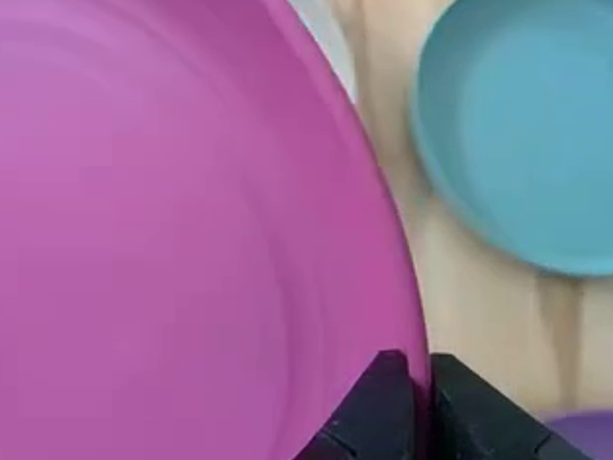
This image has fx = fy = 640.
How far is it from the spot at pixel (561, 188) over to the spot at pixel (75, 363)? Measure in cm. 28.7 centimeters
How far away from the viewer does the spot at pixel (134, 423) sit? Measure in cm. 14.7 centimeters
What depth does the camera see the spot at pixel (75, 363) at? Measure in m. 0.152 meters
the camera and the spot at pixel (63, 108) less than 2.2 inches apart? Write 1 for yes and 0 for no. 0
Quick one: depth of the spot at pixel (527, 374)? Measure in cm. 32.2 centimeters
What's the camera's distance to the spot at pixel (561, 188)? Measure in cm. 35.1 centimeters
